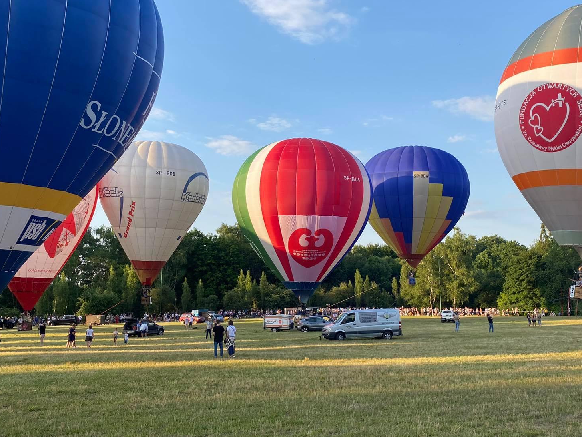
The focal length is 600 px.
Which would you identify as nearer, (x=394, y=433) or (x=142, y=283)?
(x=394, y=433)

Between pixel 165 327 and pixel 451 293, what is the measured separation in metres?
37.8

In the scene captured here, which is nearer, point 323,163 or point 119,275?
point 323,163

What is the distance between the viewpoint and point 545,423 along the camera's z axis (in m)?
8.79

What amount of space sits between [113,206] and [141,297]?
23833 mm

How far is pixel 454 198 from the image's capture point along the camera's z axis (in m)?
47.4

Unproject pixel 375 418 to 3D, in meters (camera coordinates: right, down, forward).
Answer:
(1.32, 3.13, 9.38)

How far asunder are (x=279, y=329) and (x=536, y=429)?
98.4 feet

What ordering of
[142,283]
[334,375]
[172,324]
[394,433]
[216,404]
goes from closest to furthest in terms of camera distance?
[394,433], [216,404], [334,375], [142,283], [172,324]

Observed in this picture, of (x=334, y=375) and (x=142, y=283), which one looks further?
(x=142, y=283)

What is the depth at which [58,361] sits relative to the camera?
19.9m

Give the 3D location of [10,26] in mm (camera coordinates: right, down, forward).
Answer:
(-7413, -5065, 15861)

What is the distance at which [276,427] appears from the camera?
8.91 meters

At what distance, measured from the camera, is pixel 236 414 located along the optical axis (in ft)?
32.6

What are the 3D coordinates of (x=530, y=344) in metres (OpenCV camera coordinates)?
(9.38, 4.94, 23.27)

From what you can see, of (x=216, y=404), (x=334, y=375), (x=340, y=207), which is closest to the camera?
(x=216, y=404)

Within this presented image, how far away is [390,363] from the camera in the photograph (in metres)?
16.9

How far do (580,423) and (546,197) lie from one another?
73.3ft

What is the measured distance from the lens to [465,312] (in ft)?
235

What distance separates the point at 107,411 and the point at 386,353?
1206 centimetres

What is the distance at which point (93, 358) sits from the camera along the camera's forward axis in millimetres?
20832

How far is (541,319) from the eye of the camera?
46378mm

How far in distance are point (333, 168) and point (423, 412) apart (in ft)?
84.1
